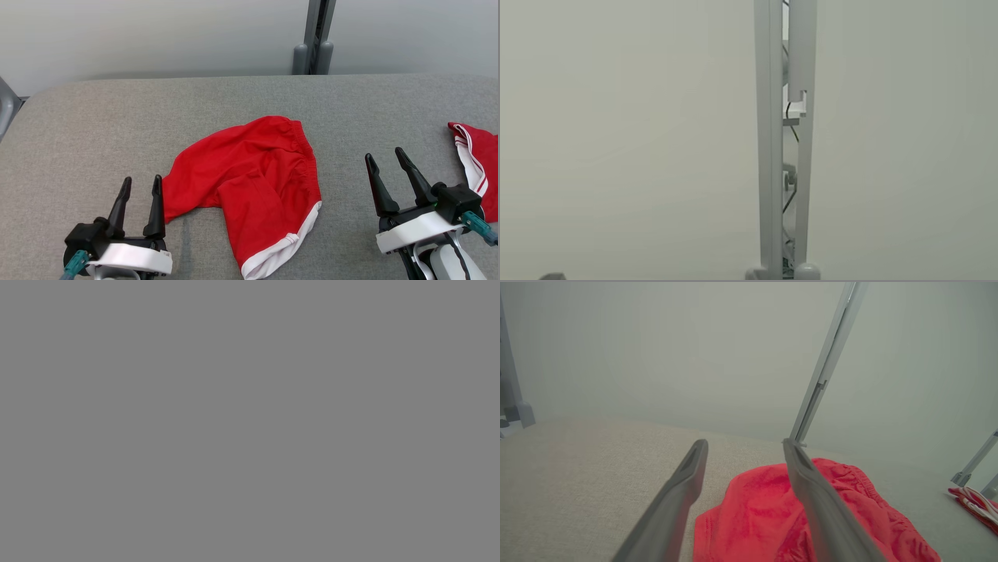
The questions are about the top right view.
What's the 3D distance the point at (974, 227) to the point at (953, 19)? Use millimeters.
Approximately 268 mm.
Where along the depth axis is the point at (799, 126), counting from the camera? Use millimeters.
Approximately 661 mm.
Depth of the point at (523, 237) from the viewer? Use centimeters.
Approximately 71.4 cm.
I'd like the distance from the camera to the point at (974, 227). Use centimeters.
Approximately 66.4 cm.
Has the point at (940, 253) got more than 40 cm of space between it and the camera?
Yes.
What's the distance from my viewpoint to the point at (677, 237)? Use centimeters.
Approximately 69.8 cm.
